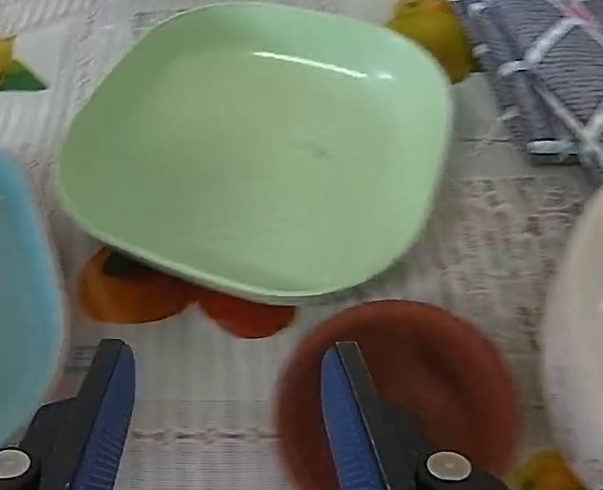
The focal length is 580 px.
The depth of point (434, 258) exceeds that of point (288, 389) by 5.6 cm.
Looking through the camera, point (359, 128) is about 24.9 cm away.
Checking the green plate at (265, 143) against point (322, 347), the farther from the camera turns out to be the green plate at (265, 143).
